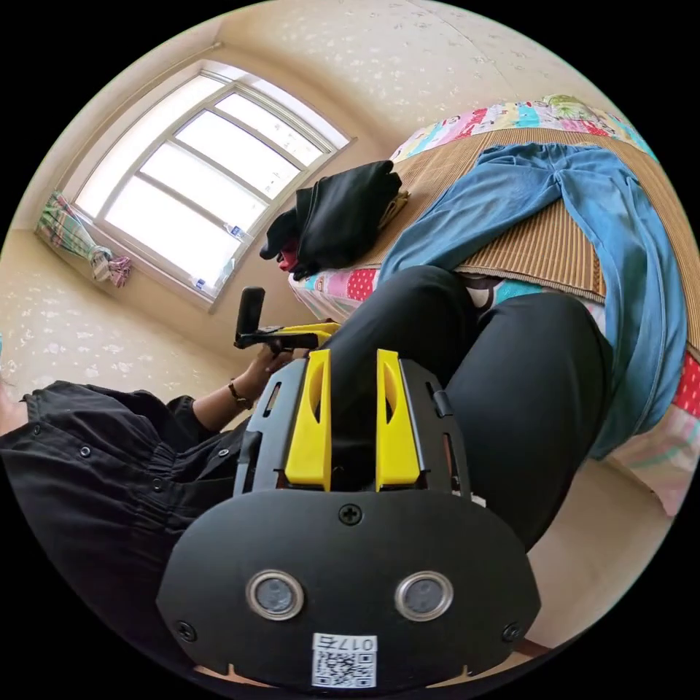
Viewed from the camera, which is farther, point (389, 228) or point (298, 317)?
point (298, 317)

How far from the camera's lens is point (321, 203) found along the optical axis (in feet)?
2.147

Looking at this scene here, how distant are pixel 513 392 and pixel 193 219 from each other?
2281 mm

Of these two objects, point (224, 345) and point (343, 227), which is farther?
point (224, 345)

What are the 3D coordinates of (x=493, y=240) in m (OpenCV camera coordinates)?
(0.273, -0.218, 0.289)

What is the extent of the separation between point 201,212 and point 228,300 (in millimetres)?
903

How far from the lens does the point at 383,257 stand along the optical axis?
1.721 ft

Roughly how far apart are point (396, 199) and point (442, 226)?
1.201 ft

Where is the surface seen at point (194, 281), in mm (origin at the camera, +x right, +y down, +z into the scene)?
(-1343, -654, 1418)

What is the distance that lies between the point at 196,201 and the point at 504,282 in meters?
2.279

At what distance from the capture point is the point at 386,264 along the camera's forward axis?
18.12 inches

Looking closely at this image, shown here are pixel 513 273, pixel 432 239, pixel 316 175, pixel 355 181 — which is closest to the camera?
pixel 513 273

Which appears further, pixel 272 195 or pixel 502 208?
pixel 272 195

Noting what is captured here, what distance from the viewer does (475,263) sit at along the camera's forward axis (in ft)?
0.990

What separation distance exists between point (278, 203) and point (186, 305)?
1.235 meters

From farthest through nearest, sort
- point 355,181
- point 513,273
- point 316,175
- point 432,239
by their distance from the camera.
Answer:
point 316,175
point 355,181
point 432,239
point 513,273

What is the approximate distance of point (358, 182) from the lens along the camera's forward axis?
0.557m

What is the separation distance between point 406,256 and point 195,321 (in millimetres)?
1770

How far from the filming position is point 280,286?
1715mm

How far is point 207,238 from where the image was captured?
1.399m

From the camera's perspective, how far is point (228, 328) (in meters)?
1.627

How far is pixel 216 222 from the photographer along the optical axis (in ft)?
4.523

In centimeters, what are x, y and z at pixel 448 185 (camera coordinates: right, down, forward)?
(32.9, -55.7, 47.7)
